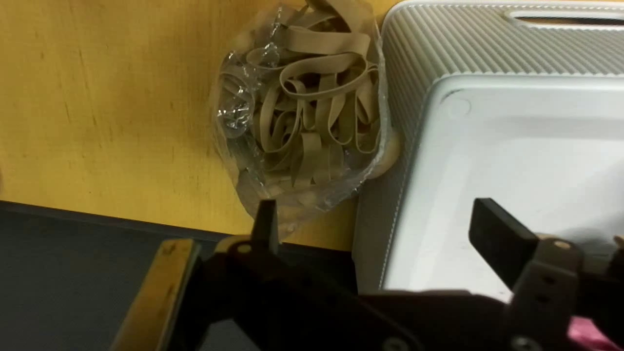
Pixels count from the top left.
Input: From the viewpoint of this shot, is the spot at pixel (87,249) under 0.2 m away? Yes or no?
Output: No
Input: camera to the spot at pixel (360,259) distance pls
Answer in a sentence.
Output: The spot at pixel (360,259) is at a depth of 0.424 m.
Input: How far are the spot at pixel (360,259) and the spot at pixel (194,213) from each other? Answer in a sentence.
Output: From the spot at pixel (360,259) to the spot at pixel (194,213) it is 0.241 m.
Input: distance from camera to the spot at pixel (194,213)? Answer in a sentence.
Output: The range from the camera to the spot at pixel (194,213) is 0.502 m.
Input: Give an estimate of the distance between the spot at pixel (87,249) and the spot at pixel (128,247). Answer in a sentence.
Output: In the real scene, the spot at pixel (87,249) and the spot at pixel (128,247) are separated by 0.055 m, point to point.
